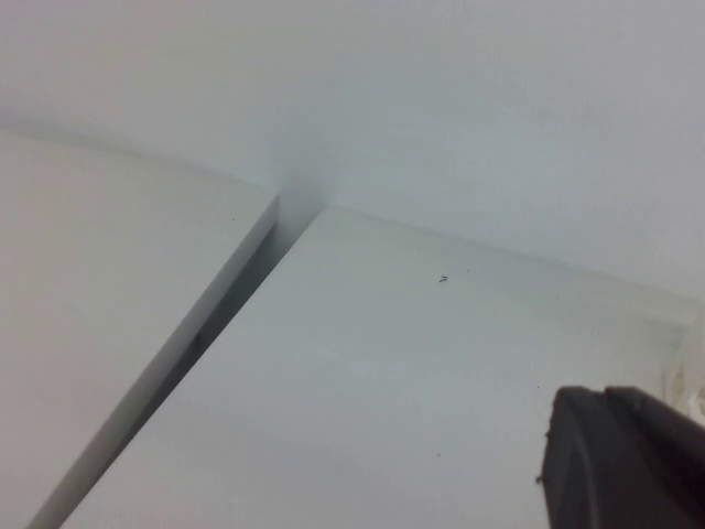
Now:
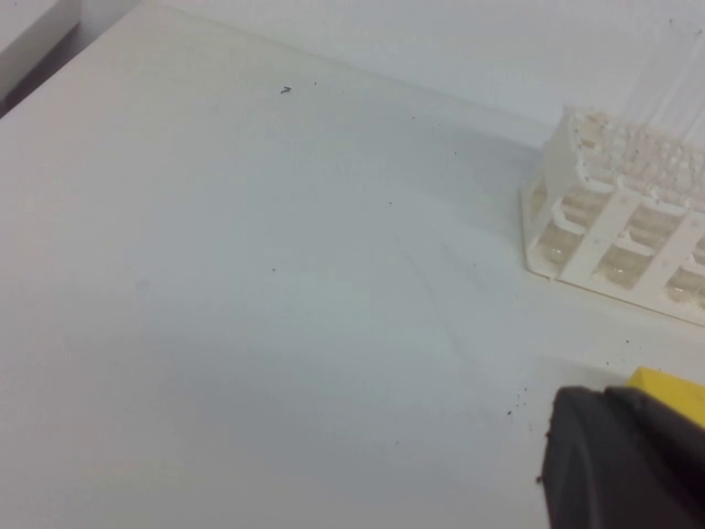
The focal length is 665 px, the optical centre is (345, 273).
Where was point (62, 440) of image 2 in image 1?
out of view
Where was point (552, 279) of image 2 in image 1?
hidden
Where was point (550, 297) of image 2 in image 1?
hidden
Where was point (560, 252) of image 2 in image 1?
hidden
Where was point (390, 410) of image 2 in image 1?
out of view
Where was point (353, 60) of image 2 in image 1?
[503, 243]
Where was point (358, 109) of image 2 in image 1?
[509, 293]
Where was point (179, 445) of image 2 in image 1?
out of view
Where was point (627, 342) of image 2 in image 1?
out of view
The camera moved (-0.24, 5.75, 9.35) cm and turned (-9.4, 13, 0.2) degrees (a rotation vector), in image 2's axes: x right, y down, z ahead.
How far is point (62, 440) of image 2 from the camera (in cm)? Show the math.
Same point in image 1: out of view, so can't triangulate
Depth ≈ 29.8 cm
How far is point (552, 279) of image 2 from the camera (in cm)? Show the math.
Same point in image 1: hidden, so can't triangulate
Depth ≈ 48.2 cm
